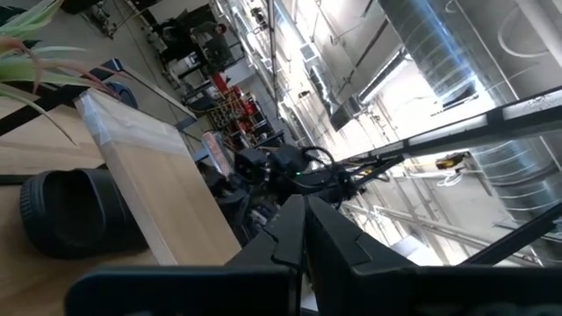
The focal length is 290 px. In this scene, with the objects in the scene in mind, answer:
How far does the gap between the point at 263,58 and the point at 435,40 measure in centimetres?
381.0

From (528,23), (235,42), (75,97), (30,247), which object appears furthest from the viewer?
(235,42)

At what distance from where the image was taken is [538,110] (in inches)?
58.83

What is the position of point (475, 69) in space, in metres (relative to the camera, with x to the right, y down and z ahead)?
(1.680, -0.788, 2.454)

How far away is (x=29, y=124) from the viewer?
14.24 inches

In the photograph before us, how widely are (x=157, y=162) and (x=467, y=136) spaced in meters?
2.451

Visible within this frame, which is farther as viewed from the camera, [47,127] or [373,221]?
[373,221]

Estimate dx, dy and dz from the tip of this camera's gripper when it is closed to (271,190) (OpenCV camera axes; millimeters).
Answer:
(-31, 38, 435)

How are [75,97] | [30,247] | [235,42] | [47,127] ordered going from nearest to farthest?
[75,97] → [30,247] → [47,127] → [235,42]

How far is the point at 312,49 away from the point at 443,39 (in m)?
3.427

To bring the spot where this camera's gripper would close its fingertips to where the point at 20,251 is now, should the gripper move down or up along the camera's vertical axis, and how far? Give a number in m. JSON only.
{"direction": "down", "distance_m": 0.066}

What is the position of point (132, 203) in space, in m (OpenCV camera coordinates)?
(-0.081, 0.023, 0.152)

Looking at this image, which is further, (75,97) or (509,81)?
(509,81)

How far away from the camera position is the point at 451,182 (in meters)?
4.048

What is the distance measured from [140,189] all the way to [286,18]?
20.596ft

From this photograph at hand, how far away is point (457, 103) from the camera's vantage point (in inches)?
104.58

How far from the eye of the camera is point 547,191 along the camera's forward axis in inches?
95.04

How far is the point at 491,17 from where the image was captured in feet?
7.695

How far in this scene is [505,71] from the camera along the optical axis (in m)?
2.420

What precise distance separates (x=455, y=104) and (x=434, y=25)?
747 mm

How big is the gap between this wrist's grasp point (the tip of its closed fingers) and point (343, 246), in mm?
43

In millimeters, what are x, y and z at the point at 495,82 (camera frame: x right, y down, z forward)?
(1832, -665, 2421)

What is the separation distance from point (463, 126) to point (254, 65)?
4.495m

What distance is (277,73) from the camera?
583.5cm

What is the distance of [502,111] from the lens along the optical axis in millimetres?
1766

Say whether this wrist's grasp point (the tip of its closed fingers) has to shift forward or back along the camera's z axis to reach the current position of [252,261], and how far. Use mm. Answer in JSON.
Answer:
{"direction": "back", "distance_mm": 51}

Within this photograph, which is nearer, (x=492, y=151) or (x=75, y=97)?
(x=75, y=97)
